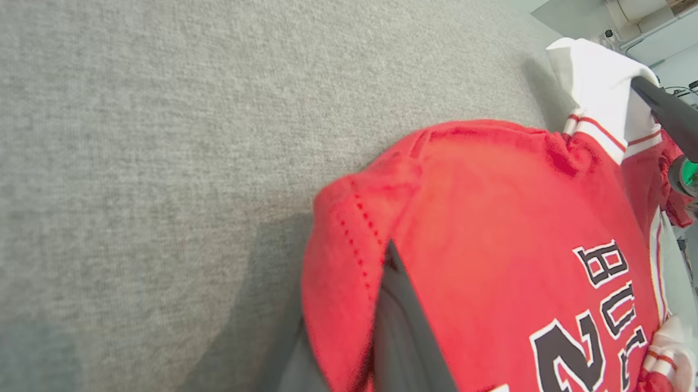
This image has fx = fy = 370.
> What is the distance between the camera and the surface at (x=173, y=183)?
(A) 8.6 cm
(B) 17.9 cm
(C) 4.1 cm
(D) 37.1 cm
A
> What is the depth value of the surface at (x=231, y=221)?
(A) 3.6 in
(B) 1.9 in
A
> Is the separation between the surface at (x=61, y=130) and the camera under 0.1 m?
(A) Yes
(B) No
A
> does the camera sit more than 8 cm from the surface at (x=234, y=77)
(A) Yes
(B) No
A
